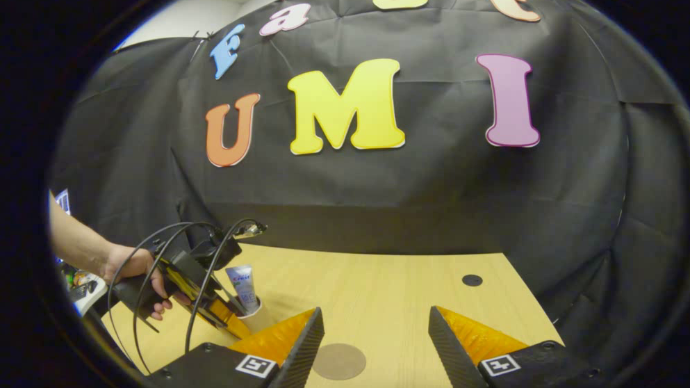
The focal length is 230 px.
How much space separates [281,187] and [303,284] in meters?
0.352

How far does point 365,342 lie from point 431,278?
243 millimetres

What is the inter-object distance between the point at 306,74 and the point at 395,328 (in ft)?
2.582

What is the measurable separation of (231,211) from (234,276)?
537 mm

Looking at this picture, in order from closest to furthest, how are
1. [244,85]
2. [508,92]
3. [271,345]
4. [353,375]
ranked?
[271,345] → [353,375] → [508,92] → [244,85]

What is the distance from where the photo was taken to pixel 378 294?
0.421 meters

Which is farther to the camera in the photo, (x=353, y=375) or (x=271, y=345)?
(x=353, y=375)

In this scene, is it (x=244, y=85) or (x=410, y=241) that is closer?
(x=410, y=241)

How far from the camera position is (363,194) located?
1.988 feet

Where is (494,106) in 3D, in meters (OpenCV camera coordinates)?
(0.358, -0.262, 0.428)

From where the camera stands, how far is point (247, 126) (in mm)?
704

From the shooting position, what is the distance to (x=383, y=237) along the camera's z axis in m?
0.609

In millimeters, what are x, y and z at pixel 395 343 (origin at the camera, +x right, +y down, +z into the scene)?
(72, 272, 276)

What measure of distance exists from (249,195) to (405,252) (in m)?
0.560

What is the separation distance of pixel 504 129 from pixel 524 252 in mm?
399

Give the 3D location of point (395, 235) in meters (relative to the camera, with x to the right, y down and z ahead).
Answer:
(0.139, 0.129, 0.596)

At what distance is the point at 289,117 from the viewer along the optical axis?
649 mm

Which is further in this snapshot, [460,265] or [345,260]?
[345,260]

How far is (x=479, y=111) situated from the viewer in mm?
449

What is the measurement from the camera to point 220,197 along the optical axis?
30.98 inches

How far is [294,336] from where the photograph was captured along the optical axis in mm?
98

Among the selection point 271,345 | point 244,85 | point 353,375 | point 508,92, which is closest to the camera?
point 271,345

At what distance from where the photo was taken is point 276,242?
2.377 feet
